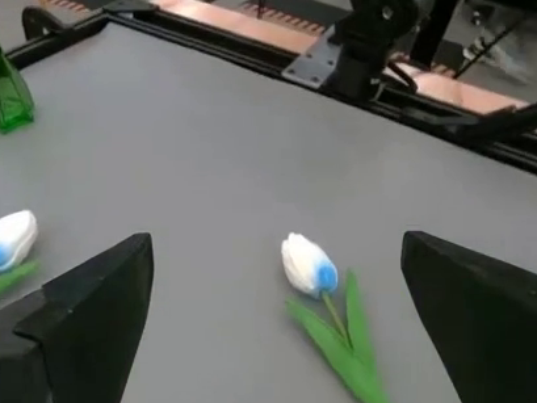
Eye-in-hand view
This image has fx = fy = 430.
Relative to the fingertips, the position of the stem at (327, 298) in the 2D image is lower.
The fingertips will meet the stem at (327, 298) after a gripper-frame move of 5.4 centimetres right, 12.4 centimetres down and 15.8 centimetres forward.
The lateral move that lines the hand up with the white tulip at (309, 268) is 4.1 centimetres right.
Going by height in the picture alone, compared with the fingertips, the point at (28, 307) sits lower.
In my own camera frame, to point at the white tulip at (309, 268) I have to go down.
